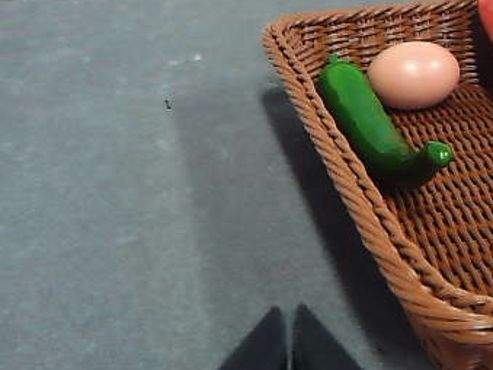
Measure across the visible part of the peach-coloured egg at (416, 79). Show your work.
True span ≈ 4.6 cm
Endpoints: (398, 42), (430, 106)
Span in pixels = √((430 − 398)² + (106 − 42)²) = 72 px
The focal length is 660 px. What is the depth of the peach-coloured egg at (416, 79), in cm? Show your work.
Depth = focal length × true span ÷ span in pixels = 660 × 4.6 ÷ 72 = 42.2 cm
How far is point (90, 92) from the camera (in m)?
0.495
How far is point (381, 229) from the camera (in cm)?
24.2
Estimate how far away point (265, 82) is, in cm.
50.7
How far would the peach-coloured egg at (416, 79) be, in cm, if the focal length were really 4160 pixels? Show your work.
Depth = focal length × true span ÷ span in pixels = 4160 × 4.6 ÷ 72 = 265.8 cm
